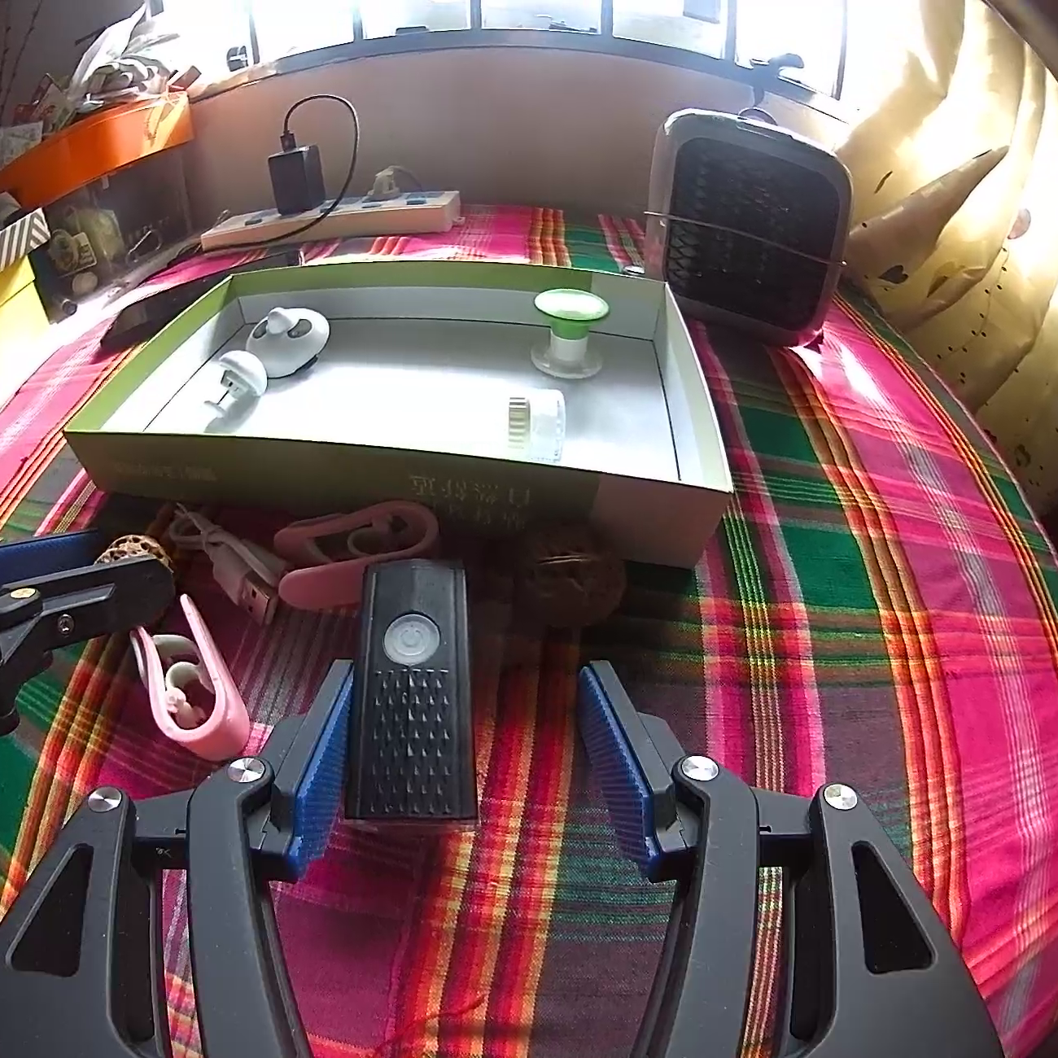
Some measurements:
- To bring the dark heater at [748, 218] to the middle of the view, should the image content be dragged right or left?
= left
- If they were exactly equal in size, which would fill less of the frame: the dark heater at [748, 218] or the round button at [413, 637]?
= the dark heater
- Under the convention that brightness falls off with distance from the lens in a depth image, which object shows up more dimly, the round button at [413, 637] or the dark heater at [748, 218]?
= the dark heater
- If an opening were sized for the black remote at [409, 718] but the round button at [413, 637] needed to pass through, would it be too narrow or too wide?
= too wide
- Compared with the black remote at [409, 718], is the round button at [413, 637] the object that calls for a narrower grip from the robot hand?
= yes
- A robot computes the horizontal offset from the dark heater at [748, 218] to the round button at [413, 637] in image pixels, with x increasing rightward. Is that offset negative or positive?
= negative
